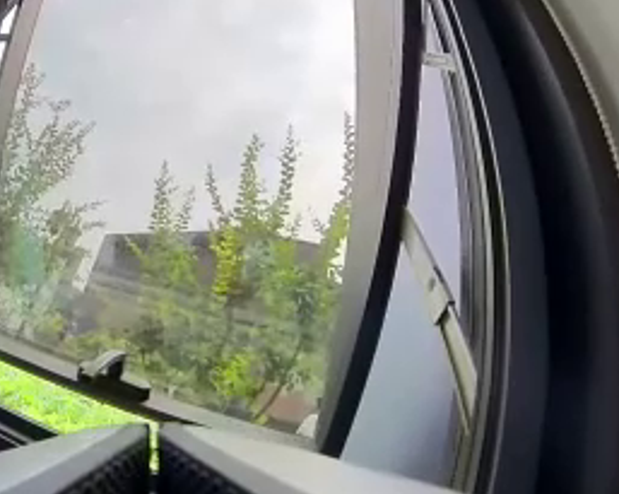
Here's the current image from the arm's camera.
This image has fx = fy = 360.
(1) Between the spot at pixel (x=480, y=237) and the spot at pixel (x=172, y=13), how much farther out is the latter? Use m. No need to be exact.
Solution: 0.20
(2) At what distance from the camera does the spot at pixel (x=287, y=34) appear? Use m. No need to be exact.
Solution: 0.55
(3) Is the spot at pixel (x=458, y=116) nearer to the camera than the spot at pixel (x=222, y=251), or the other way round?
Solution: spot at pixel (x=458, y=116)
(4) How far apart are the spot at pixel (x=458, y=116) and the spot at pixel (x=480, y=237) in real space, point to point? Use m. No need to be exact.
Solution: 0.17
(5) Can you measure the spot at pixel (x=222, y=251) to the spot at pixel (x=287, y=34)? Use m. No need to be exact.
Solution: 0.36
